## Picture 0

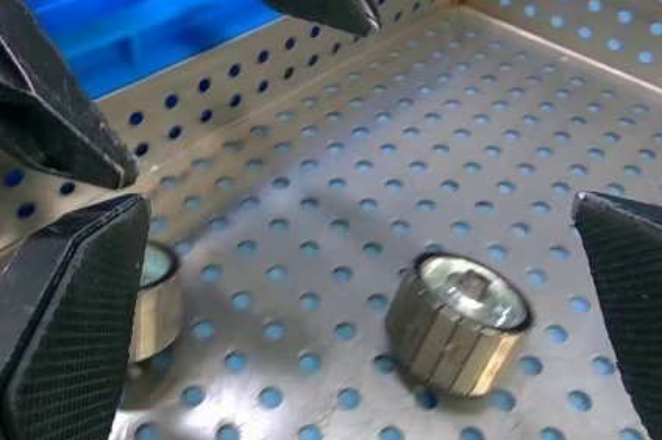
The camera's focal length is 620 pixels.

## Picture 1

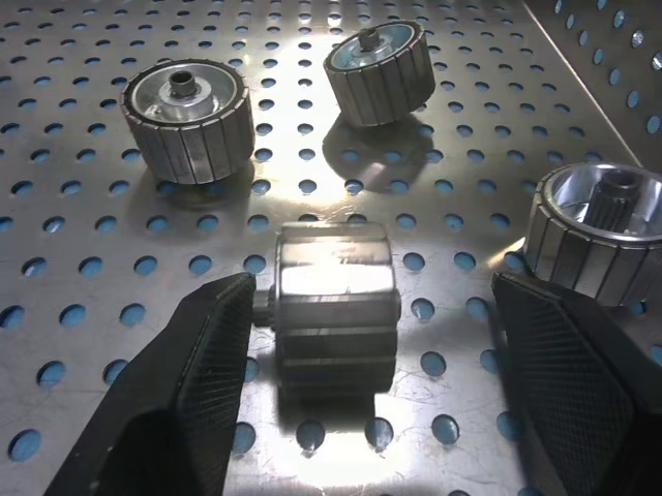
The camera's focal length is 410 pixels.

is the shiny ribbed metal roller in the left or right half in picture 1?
Left.
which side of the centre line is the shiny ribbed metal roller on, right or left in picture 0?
Right.
